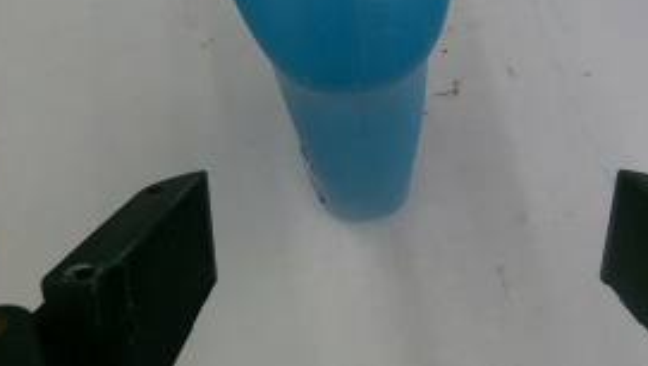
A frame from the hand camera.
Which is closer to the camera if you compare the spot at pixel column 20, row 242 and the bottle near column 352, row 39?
The bottle near column 352, row 39 sits closer.

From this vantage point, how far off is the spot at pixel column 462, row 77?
Around 26.4cm.

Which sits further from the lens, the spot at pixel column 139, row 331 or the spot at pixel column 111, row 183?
My answer is the spot at pixel column 111, row 183.

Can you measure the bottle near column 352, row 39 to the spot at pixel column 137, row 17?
~22.8cm

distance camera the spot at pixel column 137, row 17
Estimated at 29.4cm.

